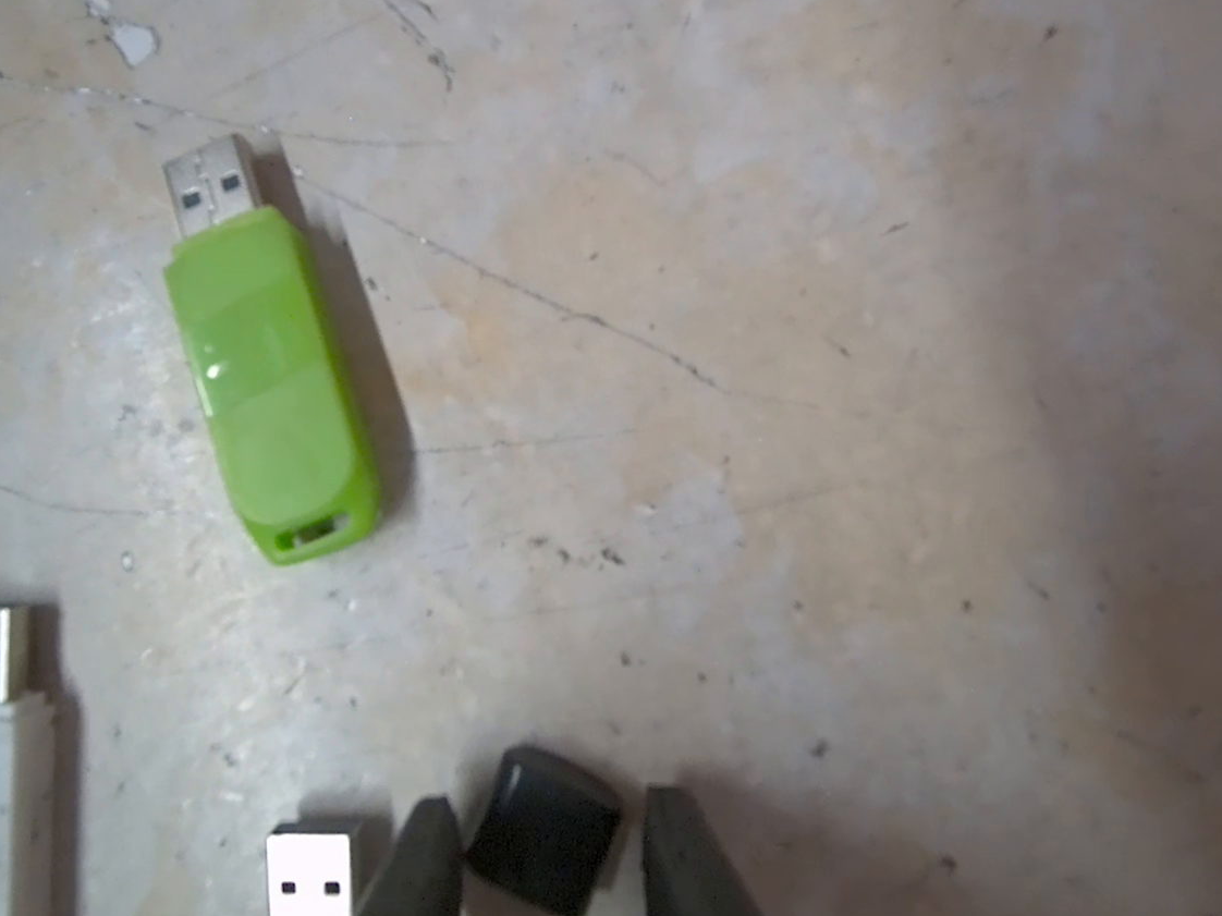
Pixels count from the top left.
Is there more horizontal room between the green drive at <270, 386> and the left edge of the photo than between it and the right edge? No
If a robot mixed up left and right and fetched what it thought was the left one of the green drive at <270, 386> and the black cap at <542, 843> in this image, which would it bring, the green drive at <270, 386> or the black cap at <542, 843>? The black cap
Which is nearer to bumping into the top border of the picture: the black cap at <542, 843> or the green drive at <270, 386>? The green drive
